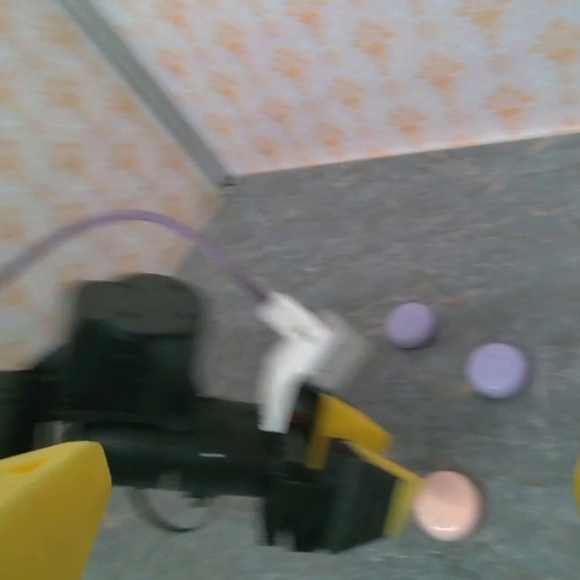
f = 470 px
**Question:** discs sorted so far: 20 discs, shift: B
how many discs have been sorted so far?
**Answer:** 20 discs have been sorted so far.

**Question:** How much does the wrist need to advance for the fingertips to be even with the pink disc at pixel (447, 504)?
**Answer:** 0.179 m forward.

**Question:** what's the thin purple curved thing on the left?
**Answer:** a cable

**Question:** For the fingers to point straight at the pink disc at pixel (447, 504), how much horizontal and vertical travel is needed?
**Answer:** Shift it 0.081 m right and 0.231 m down.

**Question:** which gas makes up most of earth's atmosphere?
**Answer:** nitrogen

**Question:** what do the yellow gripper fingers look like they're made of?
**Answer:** plastic, by the look of it

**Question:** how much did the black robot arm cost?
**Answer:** can't tell from the photo

